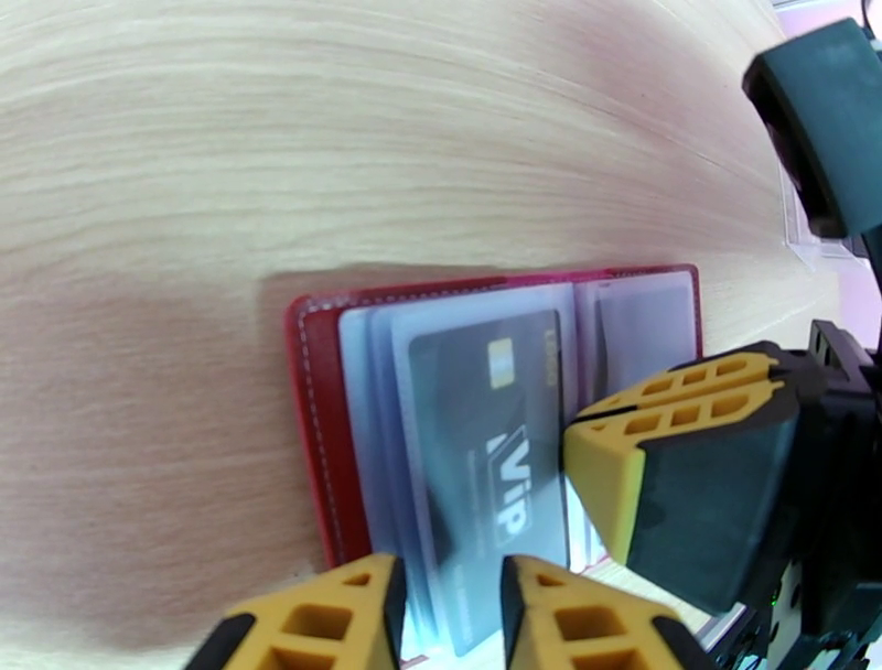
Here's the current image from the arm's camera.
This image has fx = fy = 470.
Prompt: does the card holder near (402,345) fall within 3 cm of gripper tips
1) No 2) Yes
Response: 1)

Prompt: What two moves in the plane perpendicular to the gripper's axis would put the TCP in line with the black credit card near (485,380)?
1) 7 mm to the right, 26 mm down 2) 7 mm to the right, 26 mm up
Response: 2)

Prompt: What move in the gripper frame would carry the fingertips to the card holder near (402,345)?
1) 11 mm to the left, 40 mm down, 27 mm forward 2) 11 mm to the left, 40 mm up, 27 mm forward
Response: 2)

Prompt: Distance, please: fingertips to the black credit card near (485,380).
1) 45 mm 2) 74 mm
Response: 1)

